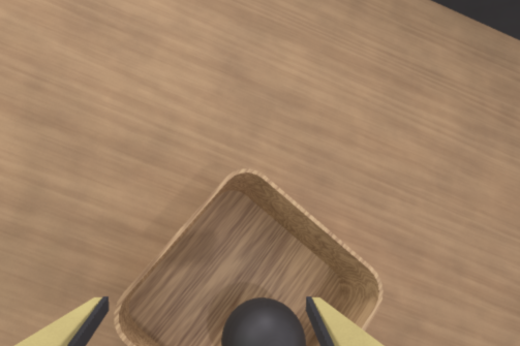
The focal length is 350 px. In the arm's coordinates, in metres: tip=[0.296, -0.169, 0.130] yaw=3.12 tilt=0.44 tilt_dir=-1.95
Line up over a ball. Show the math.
Ball: pixel (264, 343)
Going straight down, the gripper lands at: (191, 288)
Gap right in the image ≈ 0.045 m
Gap up in the image ≈ -0.030 m
Image right, in the arm's axes = (cos(yaw), sin(yaw)) = (cos(3.12), sin(3.12)) = (-1.000, 0.022)
Image up, in the arm's axes = (-sin(yaw), cos(yaw)) = (-0.022, -1.000)
Move = gap right × image right + gap up × image up = 0.045 × (-1.000, 0.022) + (-0.030) × (-0.022, -1.000) = (-0.044, 0.031) m
Goal = tip + move = (0.296, -0.169) + (-0.044, 0.031) = (0.252, -0.138) m
Length of the move = √((-0.044)² + 0.031²) = 0.054 m
Lined up before moving (within 0.02 m)? 0.054 ≥ 0.02, so no
